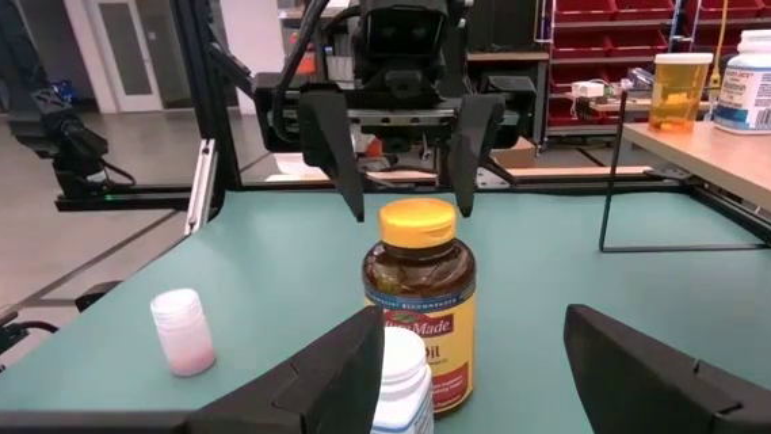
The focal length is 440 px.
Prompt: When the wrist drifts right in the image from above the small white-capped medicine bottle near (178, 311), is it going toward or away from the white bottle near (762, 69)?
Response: toward

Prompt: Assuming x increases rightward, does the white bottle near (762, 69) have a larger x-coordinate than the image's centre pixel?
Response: yes

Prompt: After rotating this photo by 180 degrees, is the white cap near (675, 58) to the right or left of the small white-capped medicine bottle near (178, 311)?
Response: left

